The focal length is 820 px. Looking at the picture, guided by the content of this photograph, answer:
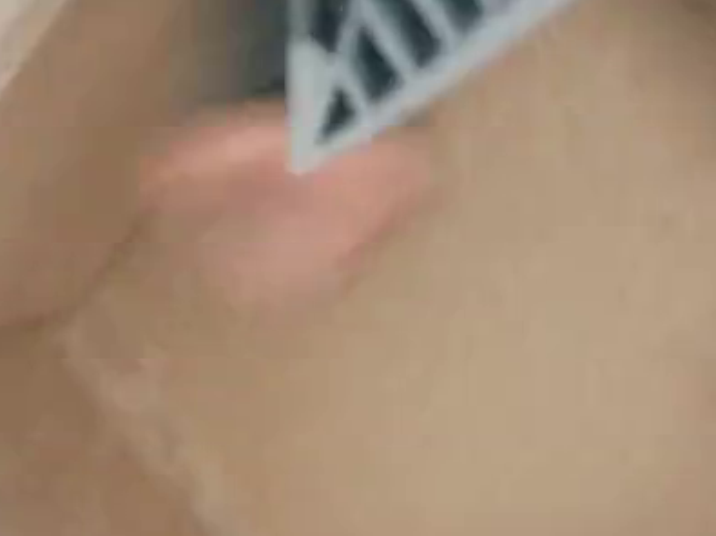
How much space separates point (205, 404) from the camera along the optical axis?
168 millimetres

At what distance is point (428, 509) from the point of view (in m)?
0.155

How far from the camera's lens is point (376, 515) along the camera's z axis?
0.159 m

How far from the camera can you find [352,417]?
15.7 centimetres

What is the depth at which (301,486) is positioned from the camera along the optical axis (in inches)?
6.43

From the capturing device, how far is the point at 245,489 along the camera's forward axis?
168 mm

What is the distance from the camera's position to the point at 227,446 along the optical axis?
168mm

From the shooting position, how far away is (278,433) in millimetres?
163
